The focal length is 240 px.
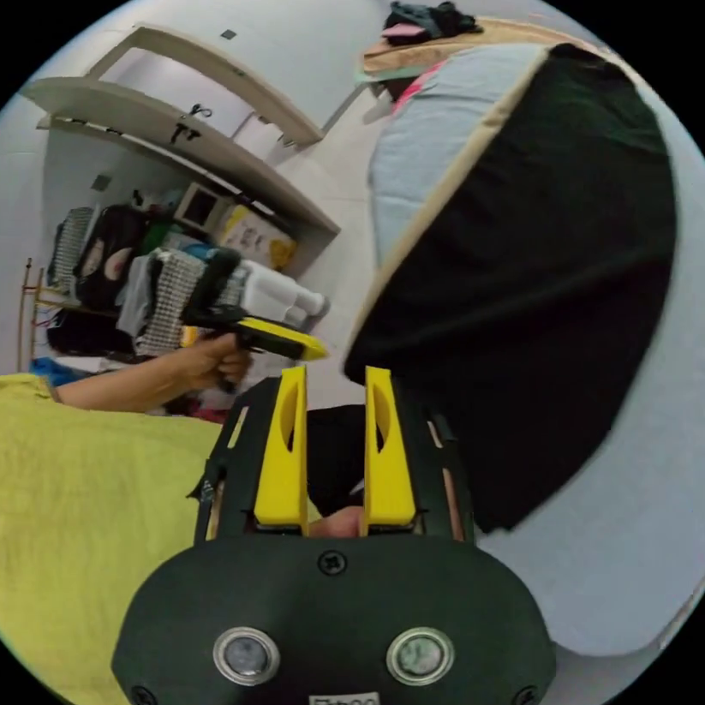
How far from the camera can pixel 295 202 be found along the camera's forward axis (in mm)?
1388

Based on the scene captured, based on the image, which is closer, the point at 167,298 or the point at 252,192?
the point at 167,298

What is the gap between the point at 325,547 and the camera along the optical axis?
0.139 feet

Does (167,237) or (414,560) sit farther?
(167,237)

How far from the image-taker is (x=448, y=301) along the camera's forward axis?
9.97 inches

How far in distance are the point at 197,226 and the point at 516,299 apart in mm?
1767

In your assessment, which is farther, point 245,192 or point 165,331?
point 245,192

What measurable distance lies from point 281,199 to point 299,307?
794 mm

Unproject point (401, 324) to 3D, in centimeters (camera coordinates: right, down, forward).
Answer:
(5.8, -3.4, 28.4)

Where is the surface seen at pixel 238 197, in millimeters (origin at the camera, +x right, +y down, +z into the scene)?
(-843, -1216, 1517)

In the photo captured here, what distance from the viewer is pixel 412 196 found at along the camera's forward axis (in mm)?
312

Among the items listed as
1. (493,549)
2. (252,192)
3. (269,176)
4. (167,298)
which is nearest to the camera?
(493,549)

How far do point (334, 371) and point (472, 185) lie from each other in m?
1.193

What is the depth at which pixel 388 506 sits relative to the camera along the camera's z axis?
5.9 cm

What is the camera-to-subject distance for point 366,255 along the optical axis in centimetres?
153.2

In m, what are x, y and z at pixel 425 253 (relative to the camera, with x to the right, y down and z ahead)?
(0.087, -0.120, 0.271)

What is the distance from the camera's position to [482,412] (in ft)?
0.737

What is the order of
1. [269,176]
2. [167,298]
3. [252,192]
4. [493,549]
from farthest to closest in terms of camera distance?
1. [252,192]
2. [269,176]
3. [167,298]
4. [493,549]

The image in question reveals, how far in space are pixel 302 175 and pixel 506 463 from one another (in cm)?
262.2

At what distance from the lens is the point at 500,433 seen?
0.211 m

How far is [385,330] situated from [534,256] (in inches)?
7.71

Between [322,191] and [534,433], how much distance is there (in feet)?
7.296

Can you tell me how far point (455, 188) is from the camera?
9.91 inches
